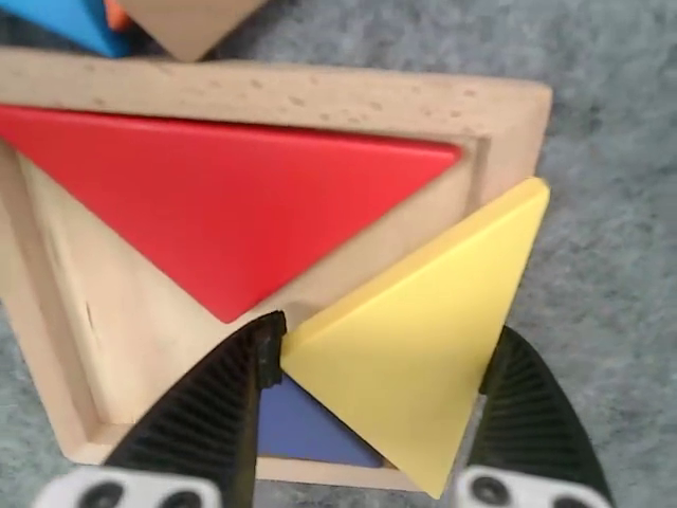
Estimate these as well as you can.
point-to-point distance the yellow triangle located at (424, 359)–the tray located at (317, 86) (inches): 2.5
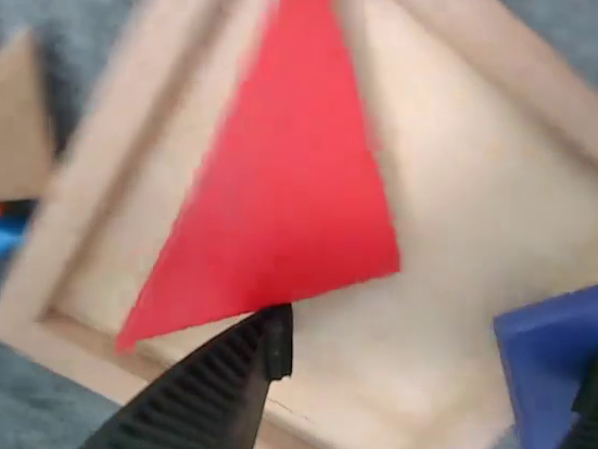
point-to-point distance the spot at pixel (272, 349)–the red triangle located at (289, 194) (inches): 1.4
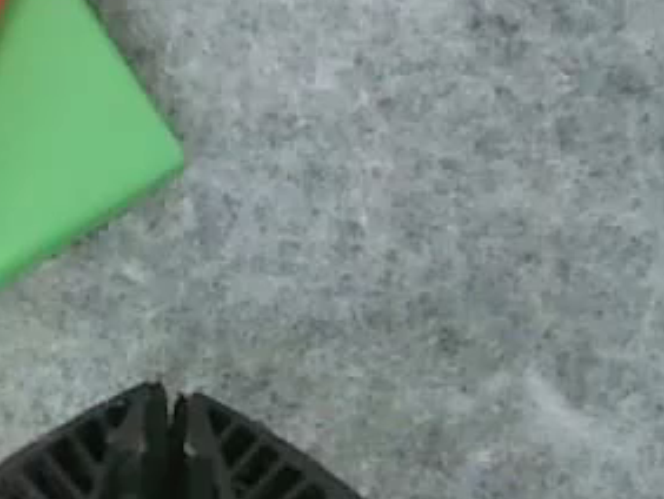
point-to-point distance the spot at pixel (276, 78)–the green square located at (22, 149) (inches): 1.4
